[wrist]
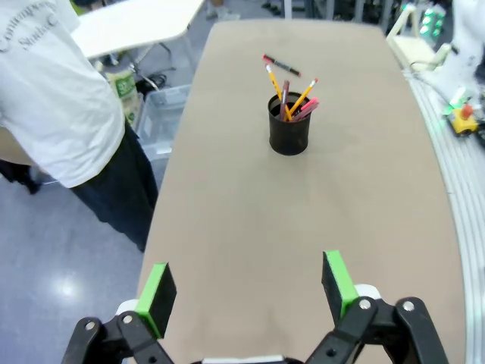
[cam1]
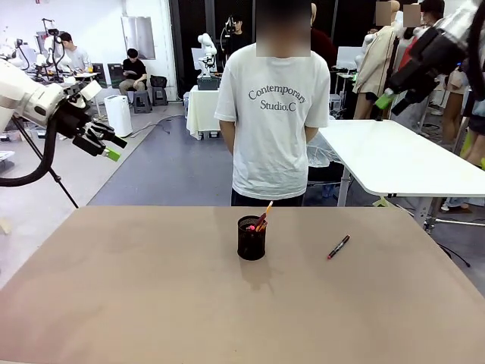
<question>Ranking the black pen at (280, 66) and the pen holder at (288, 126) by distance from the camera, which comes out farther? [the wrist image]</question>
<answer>the black pen</answer>
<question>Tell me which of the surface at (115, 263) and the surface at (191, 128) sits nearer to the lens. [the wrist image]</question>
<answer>the surface at (191, 128)</answer>
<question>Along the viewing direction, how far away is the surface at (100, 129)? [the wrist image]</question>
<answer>683 mm</answer>
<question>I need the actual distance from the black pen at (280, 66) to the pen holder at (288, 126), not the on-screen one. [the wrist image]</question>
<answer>309 mm</answer>
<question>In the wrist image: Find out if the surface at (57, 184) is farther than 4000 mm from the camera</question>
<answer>no</answer>
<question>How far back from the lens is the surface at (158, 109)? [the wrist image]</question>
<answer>1942 mm</answer>
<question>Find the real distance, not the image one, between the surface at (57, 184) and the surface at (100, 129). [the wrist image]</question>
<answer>1505 mm</answer>
